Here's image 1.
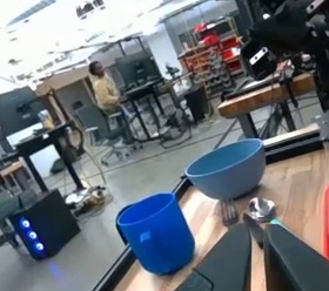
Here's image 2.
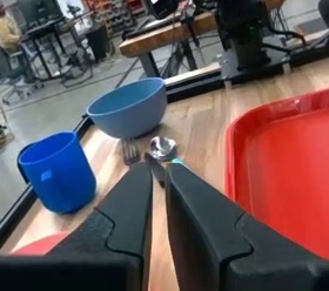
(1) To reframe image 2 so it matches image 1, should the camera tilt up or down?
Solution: up
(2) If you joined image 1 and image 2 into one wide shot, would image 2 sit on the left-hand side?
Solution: no
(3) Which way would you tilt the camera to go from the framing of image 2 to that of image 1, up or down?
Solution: up
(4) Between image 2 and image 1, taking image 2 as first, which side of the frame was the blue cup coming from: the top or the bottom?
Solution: the top
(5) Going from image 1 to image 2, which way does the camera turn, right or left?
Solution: right
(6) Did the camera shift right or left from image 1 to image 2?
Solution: right
